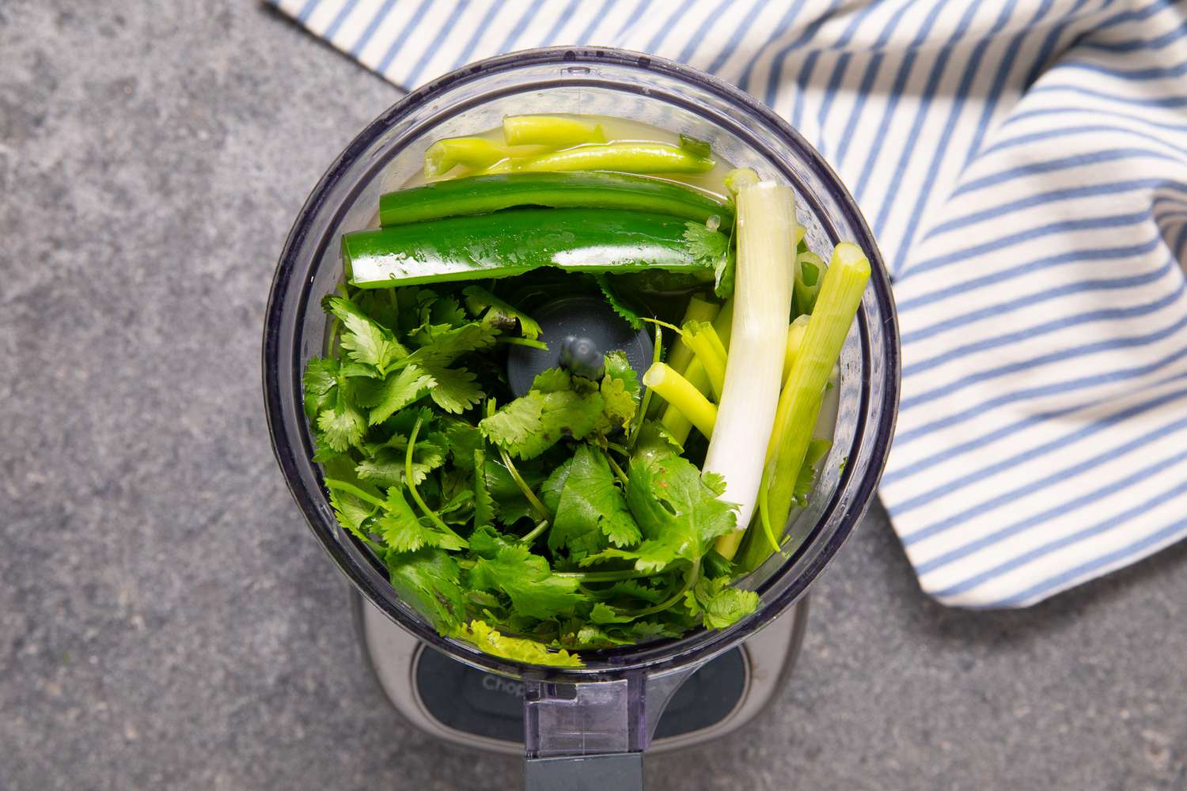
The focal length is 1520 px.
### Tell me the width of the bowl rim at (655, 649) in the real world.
15.9 cm.

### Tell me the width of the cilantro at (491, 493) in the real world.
11.2 cm.

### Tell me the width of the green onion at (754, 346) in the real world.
1.2 cm.

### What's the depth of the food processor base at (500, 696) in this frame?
45.4 cm.

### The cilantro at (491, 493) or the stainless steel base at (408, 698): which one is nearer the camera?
The cilantro.

